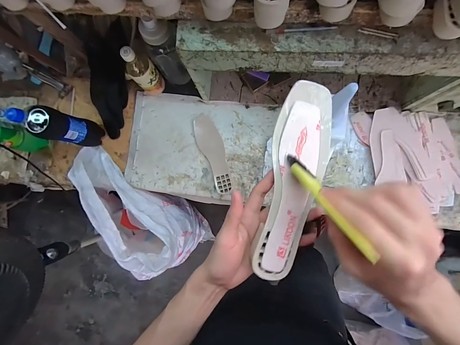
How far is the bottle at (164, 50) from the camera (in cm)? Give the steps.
Edge pixels: (155, 18), (173, 84)
Physical size ≈ 18.5 cm
Size in the image = √((173 - 155)² + (84 - 18)²) = 68 px
Focal length ≈ 230 px
Distance = focal length · physical size / size in the image = 230 · 18.5 / 68 = 62.6 cm
